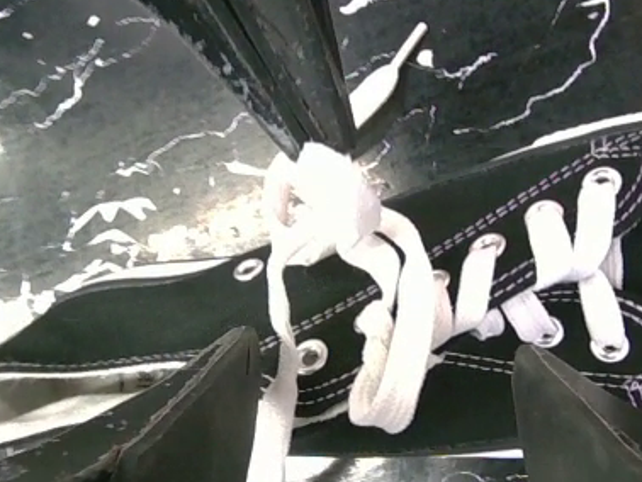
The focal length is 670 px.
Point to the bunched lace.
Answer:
(398,318)

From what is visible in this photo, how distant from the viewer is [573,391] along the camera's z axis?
0.344 feet

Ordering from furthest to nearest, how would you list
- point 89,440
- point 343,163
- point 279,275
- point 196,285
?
point 196,285
point 279,275
point 343,163
point 89,440

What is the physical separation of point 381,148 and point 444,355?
0.261 feet

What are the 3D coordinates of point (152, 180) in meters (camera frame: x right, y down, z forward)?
(-0.062, -0.022, 0.254)

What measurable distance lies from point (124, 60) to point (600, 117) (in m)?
0.175

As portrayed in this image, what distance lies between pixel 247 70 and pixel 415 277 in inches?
2.50

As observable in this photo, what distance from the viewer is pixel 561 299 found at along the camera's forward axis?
0.164 m

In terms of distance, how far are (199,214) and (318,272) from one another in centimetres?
8.3

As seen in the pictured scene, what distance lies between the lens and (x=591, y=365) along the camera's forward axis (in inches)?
6.57

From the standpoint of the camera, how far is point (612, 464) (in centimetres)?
7.8

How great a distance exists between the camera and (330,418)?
0.152 metres

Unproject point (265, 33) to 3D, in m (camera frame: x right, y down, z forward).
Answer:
(-0.008, -0.031, 0.101)

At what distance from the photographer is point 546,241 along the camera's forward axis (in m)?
0.155

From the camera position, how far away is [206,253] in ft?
0.798

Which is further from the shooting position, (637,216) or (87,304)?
(87,304)

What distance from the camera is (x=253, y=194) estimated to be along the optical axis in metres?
0.240

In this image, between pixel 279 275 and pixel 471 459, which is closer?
pixel 279 275
